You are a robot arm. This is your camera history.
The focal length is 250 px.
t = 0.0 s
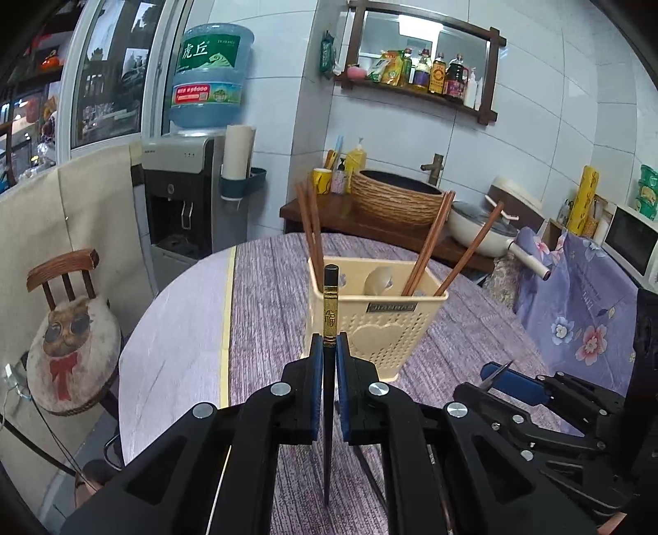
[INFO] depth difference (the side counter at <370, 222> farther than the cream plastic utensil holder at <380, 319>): 607 mm
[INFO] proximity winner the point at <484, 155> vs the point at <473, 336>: the point at <473, 336>
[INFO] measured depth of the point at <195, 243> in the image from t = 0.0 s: 778 mm
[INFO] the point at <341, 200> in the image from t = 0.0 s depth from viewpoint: 1017 mm
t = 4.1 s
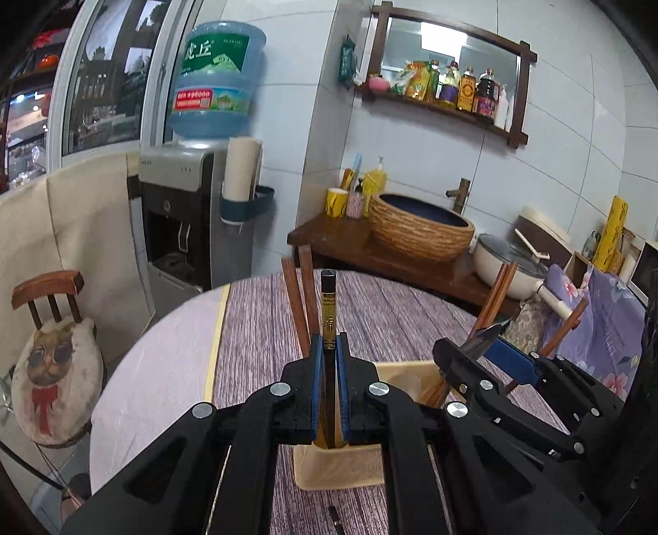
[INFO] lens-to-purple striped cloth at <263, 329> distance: 394 mm
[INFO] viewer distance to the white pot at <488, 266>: 653 mm
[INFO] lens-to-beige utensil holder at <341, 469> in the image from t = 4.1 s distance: 146 mm
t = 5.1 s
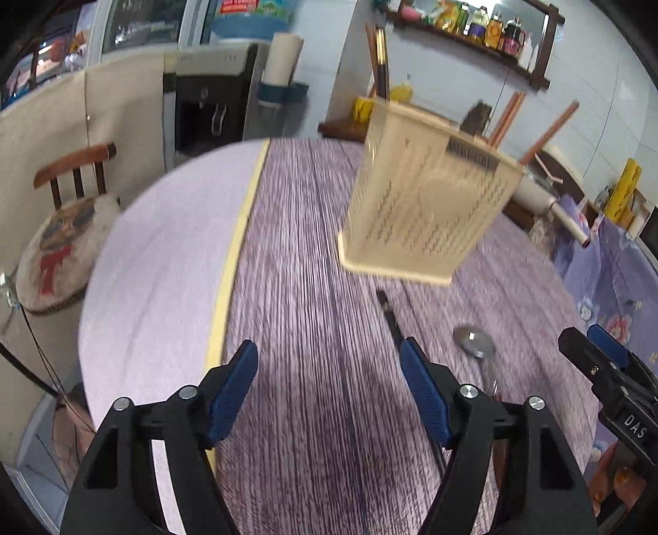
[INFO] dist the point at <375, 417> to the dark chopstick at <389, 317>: 88 mm
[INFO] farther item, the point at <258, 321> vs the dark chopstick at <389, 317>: the dark chopstick at <389, 317>
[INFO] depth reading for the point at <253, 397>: 141 mm
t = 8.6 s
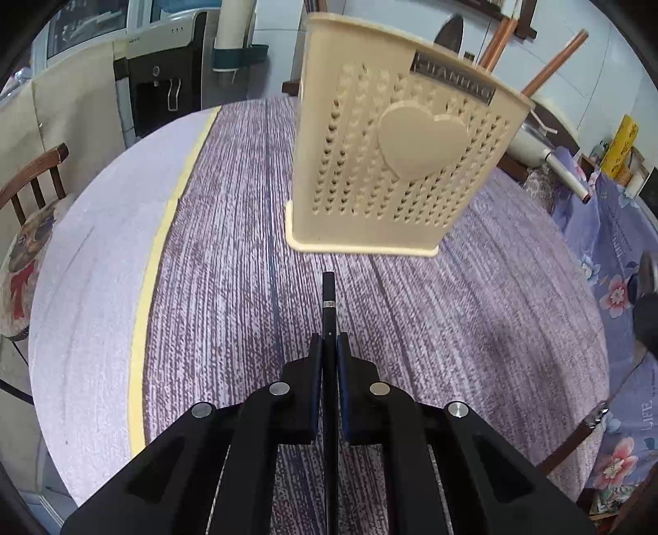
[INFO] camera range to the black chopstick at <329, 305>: 137 mm
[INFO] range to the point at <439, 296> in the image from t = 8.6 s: 182 mm
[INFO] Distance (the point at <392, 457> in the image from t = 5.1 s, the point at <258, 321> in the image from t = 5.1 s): 136 mm
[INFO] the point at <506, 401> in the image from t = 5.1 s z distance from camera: 169 mm
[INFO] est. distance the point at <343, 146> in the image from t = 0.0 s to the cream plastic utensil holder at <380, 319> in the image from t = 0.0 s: 1087 mm
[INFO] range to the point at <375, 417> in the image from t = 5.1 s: 148 mm
